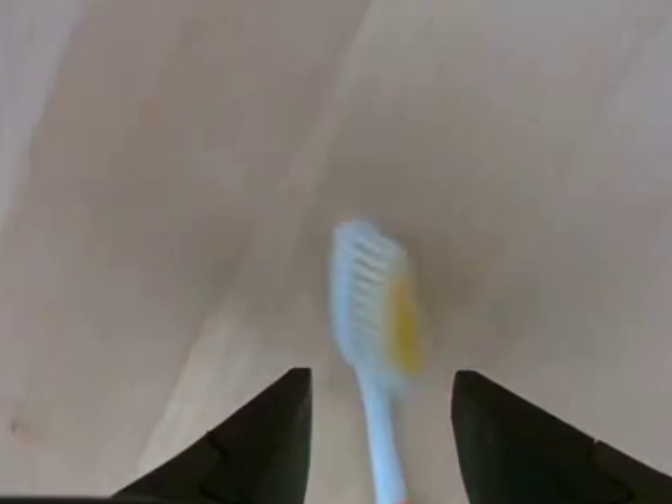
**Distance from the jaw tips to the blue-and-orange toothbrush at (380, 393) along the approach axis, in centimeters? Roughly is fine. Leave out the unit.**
1

